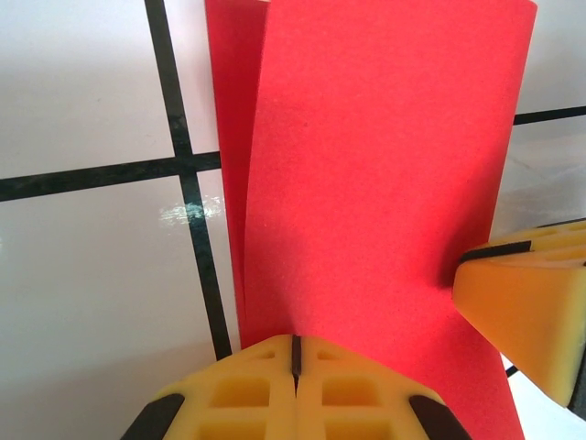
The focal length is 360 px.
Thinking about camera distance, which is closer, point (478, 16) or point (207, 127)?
point (207, 127)

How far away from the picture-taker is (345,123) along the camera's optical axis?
0.096 m

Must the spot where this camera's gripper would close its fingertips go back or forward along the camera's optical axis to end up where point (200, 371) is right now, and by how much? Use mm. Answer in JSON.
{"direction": "back", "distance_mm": 21}

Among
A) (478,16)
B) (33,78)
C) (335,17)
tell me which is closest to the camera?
(33,78)

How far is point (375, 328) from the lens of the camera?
0.352 ft

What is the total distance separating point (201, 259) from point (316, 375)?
35 millimetres

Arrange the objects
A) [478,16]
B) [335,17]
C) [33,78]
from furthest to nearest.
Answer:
[478,16]
[335,17]
[33,78]

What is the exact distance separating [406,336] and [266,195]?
0.214ft

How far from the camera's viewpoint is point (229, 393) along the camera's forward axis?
7.3 cm

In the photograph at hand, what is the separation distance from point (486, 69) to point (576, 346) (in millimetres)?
92

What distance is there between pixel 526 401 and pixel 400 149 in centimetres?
13.0

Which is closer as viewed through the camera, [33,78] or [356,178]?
[33,78]

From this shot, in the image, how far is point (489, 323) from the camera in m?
0.102

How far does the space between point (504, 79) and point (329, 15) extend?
0.080 metres

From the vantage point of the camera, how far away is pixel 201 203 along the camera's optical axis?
8.2 centimetres

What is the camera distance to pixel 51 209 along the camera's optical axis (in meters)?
0.068

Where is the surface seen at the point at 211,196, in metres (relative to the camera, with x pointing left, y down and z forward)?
(0.018, -0.006, 0.083)

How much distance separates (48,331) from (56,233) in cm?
1.9

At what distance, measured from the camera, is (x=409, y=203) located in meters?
0.110

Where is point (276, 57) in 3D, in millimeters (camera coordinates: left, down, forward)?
(4, -39, 86)

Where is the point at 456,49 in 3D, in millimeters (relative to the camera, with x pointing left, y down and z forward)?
(-52, -55, 114)

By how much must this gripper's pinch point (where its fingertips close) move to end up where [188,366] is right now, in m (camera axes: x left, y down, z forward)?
(0.025, -0.001, -0.011)

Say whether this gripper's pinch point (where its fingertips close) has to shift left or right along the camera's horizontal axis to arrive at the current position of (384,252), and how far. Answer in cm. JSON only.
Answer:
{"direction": "right", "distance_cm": 2.6}

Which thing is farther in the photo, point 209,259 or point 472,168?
point 472,168

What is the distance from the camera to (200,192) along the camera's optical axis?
0.082 m

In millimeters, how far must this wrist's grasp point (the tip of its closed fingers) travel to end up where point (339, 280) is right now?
22

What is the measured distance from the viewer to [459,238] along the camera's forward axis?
12.3 centimetres
